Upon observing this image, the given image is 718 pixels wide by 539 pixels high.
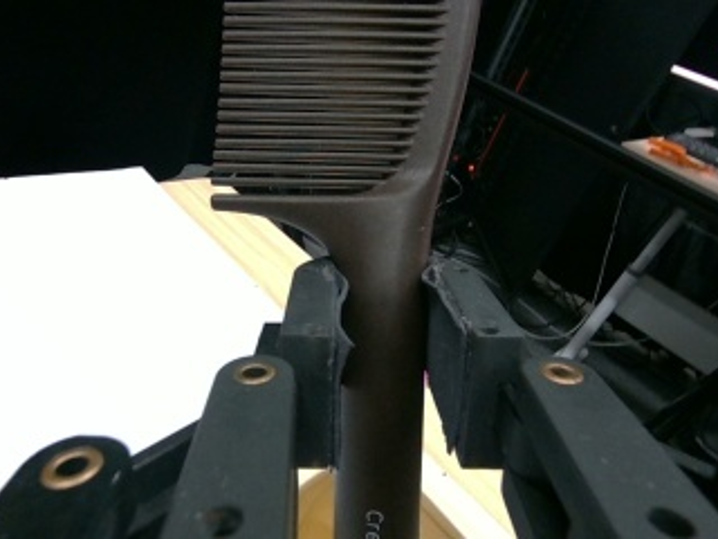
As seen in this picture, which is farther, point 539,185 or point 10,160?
point 539,185

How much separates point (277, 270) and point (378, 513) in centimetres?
35.7

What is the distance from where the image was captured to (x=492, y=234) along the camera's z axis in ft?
5.48

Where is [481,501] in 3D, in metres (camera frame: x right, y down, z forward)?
(0.074, 0.142, 0.300)

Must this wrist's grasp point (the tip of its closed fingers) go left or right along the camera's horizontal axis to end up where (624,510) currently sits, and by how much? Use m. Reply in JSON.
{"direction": "right", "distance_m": 0.021}

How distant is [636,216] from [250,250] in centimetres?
141.8

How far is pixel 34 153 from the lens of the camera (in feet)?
2.98

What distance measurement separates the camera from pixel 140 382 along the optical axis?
28.6 cm

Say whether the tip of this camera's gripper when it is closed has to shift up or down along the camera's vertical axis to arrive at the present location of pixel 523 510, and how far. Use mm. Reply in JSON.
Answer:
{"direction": "down", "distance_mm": 27}

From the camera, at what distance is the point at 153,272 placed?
36.6 centimetres

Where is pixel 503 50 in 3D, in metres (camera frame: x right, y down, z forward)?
(0.462, -0.702, 1.575)

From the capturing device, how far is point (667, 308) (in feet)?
4.39

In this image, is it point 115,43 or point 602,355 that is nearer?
point 115,43

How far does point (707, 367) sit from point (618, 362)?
0.37 m

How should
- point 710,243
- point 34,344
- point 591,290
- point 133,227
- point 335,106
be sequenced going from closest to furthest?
point 335,106, point 34,344, point 133,227, point 710,243, point 591,290

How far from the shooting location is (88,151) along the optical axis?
3.262 ft

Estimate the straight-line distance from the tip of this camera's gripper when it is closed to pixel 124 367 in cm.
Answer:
23.8

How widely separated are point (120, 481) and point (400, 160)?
0.229 ft

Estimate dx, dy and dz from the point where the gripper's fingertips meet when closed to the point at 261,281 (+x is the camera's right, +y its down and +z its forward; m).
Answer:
(-0.089, 0.004, 0.306)

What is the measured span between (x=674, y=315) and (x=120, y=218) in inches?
55.32

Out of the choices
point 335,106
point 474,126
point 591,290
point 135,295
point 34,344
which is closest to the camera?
point 335,106

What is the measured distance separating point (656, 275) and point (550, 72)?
0.70 meters

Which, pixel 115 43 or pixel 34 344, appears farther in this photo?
pixel 115 43

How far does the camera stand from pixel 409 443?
9.7 centimetres

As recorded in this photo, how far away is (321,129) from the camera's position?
0.308 feet

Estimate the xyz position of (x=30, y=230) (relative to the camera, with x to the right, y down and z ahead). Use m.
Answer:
(-0.248, -0.030, 0.356)

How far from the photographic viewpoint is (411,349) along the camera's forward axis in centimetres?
9.6
